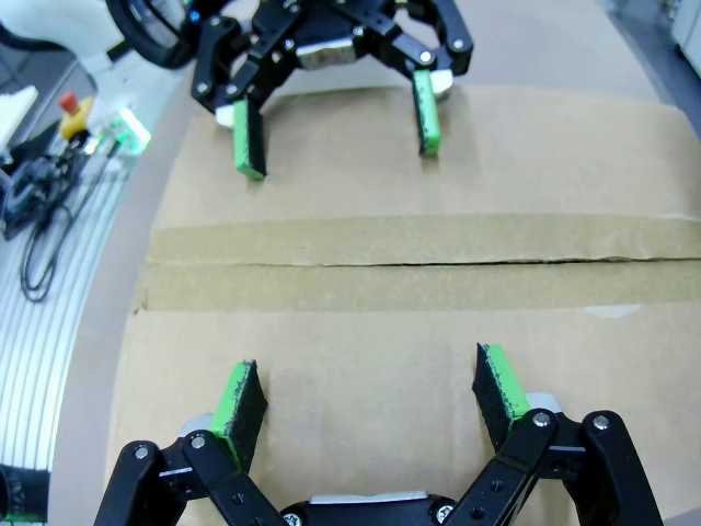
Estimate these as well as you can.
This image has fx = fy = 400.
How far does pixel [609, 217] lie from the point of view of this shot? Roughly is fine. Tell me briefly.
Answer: Depth: 173 mm.
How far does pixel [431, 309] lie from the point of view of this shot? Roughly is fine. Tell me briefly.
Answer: Depth: 166 mm.
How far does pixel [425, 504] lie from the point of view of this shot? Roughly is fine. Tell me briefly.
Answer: Depth: 76 mm.
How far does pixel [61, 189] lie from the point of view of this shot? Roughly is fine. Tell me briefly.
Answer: Depth: 573 mm.
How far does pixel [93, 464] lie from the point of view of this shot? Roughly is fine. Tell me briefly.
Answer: Depth: 250 mm.
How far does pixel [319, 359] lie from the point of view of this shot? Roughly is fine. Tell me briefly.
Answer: Depth: 162 mm.
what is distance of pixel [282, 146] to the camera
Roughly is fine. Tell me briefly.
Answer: Maybe 220 mm.
